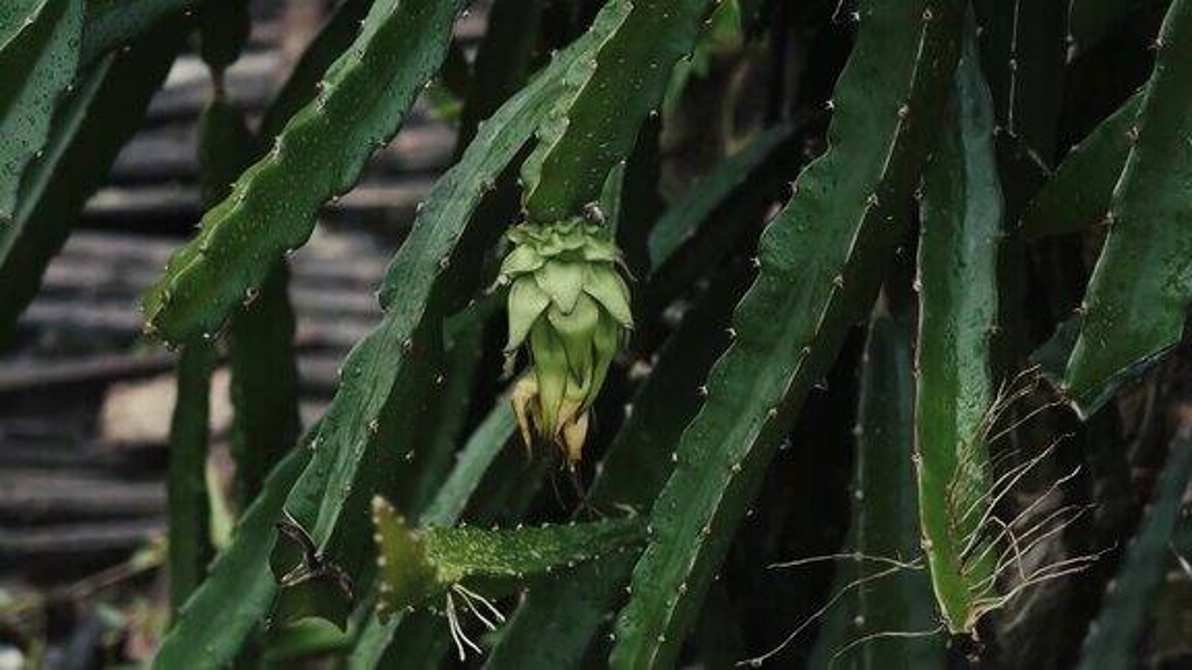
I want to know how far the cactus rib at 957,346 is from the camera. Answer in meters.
1.885 meters

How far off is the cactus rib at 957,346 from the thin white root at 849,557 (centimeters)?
24.4 centimeters

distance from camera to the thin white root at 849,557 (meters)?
2.072 meters

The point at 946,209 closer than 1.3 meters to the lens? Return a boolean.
False

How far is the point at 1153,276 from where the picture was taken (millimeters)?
1821 millimeters

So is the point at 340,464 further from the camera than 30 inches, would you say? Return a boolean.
True

